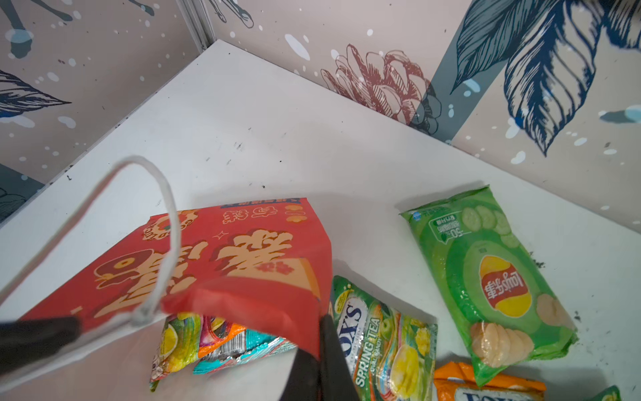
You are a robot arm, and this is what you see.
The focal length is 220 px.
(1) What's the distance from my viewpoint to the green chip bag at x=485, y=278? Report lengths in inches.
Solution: 11.9 in.
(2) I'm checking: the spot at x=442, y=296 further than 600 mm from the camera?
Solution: Nope.
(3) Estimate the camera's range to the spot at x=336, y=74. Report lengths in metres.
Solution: 0.481 m.
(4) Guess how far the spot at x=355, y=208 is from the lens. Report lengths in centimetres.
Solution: 39.1 cm.
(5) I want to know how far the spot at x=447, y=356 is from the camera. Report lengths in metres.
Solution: 0.309 m.
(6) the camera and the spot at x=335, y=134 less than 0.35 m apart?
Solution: Nope.
